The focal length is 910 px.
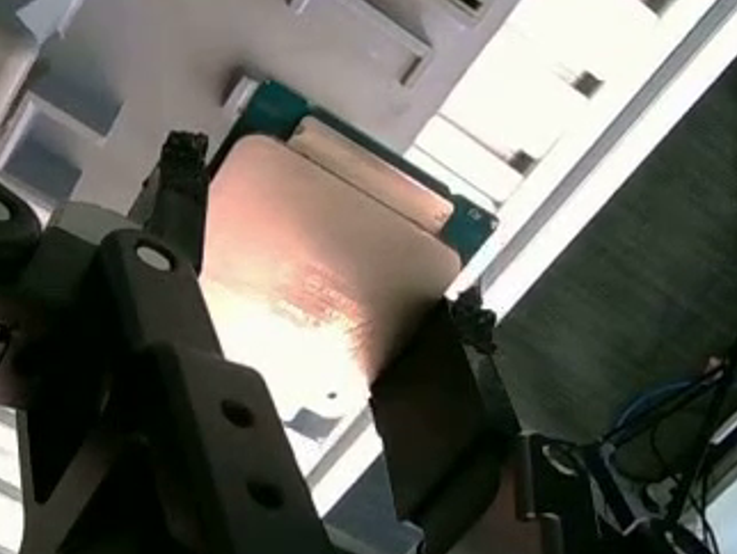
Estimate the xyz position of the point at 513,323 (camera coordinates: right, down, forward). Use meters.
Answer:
(0.215, 0.072, 1.411)

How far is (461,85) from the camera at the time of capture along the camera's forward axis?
15.04 inches

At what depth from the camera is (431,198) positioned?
144 millimetres

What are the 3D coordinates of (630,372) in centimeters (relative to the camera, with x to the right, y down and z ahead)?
(40.2, 15.0, 146.9)

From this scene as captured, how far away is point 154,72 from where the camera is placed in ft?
1.175

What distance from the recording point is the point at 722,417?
1.263 metres

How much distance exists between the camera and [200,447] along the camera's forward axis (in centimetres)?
7.7

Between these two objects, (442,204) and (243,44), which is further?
(243,44)

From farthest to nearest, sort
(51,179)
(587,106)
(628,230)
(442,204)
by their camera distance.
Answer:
(628,230), (587,106), (51,179), (442,204)

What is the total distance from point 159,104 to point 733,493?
4.178 ft

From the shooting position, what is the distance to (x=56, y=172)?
0.357 m

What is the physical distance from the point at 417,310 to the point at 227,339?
3.1 cm

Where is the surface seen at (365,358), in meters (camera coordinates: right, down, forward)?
(-0.001, 0.014, 0.155)

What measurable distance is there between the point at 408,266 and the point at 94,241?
0.176ft

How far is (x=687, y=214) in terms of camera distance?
1.356 m

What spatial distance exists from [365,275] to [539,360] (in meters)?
1.329

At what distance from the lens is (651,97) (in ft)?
1.295

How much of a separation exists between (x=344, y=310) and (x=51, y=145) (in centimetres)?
25.7

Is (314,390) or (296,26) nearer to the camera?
(314,390)

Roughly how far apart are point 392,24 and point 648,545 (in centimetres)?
26.9

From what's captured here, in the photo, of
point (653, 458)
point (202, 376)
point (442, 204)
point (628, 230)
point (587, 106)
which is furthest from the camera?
point (653, 458)

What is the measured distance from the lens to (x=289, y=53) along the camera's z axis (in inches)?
14.20

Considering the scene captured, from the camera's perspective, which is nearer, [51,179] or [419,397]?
[419,397]
